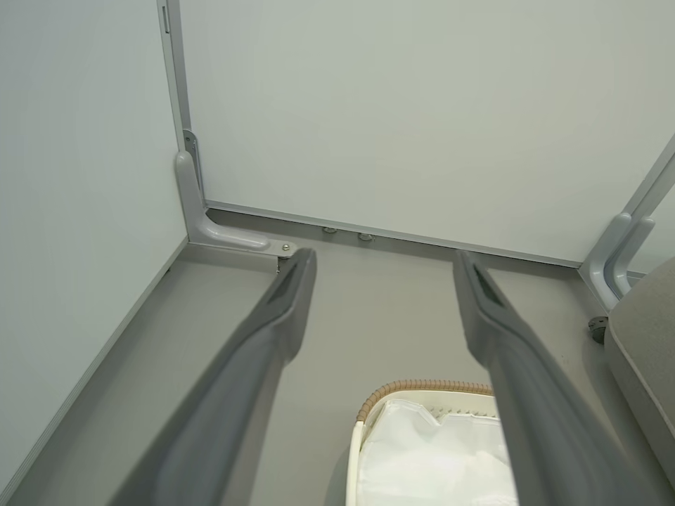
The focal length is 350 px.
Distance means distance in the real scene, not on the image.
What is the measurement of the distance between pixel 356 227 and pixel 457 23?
0.45 meters

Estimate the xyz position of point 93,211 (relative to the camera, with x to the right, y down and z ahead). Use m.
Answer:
(-0.288, -0.050, 0.429)

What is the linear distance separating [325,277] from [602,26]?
0.69 meters

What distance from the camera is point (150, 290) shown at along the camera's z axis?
0.60 metres

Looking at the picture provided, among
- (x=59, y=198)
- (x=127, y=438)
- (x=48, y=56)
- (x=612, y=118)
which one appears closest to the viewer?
(x=48, y=56)

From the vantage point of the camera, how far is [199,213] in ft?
2.21

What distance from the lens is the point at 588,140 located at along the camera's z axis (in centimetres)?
61.6

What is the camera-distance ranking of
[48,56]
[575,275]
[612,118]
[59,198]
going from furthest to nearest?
[575,275], [612,118], [59,198], [48,56]

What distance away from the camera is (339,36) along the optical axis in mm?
559

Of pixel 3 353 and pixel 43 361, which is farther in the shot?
pixel 43 361

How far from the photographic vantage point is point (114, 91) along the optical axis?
0.42 m

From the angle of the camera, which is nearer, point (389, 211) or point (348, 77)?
point (348, 77)

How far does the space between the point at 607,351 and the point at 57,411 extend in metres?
0.86

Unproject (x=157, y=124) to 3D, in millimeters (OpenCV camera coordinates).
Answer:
(-265, -191, 526)

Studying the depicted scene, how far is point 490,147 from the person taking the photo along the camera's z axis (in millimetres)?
646

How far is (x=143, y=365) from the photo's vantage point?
0.58 metres

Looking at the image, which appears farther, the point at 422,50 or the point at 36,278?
the point at 422,50

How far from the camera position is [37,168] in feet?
1.12

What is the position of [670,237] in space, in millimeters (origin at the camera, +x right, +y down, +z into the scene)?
(805, -37, 729)

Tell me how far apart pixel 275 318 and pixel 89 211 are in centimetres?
44.3

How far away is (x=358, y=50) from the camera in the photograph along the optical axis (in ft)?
1.87

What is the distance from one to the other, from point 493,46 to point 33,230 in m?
0.67

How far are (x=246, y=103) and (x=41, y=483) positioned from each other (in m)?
0.63
